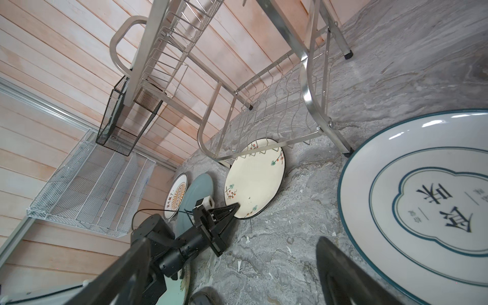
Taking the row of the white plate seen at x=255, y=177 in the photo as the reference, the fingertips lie below it.
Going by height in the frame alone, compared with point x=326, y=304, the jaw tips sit higher.
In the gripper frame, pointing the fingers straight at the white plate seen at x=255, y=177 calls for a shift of 6.3 centimetres right and 16.9 centimetres down.
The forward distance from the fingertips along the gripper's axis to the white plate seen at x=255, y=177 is 29.8 centimetres.
